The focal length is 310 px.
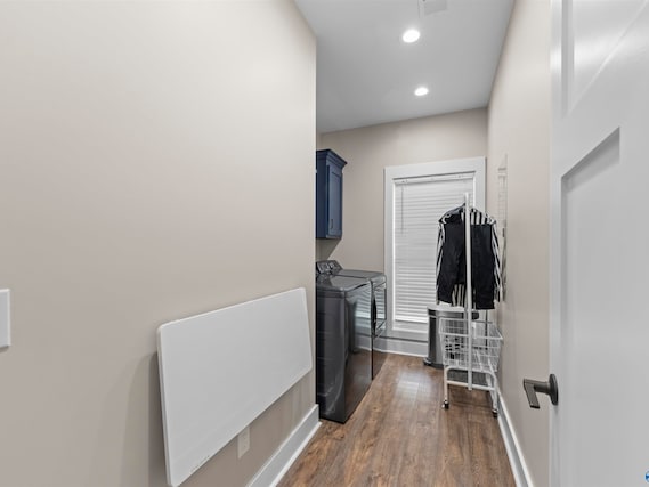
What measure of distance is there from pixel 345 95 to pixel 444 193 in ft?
4.90

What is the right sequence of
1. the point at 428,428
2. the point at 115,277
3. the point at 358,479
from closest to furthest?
the point at 115,277 → the point at 358,479 → the point at 428,428

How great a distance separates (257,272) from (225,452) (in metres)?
0.78

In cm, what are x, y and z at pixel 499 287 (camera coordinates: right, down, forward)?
(129, 33, 226)

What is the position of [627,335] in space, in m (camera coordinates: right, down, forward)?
(0.42, 0.13, 0.42)

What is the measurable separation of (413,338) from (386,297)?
0.55 m

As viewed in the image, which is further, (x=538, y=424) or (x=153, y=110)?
(x=538, y=424)

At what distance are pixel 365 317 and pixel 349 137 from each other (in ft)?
7.43

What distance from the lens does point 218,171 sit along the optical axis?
1276 millimetres

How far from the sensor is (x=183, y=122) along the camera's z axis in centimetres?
111

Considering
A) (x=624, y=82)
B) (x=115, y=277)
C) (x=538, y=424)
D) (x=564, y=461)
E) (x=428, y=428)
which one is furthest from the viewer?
(x=428, y=428)

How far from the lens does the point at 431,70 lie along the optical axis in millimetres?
2529

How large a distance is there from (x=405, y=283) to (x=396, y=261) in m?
0.27

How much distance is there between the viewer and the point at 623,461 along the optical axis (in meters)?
0.43

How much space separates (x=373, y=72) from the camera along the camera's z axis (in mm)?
2569

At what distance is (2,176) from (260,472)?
1.57 metres

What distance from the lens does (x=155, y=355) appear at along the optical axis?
1017 mm

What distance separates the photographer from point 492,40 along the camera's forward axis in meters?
2.17

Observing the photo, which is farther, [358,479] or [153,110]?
[358,479]

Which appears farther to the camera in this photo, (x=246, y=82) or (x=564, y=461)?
(x=246, y=82)

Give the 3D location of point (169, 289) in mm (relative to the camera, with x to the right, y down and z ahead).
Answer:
(-534, 158, 1061)

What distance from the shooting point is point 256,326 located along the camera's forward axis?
141cm

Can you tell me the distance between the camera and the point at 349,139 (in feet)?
12.3
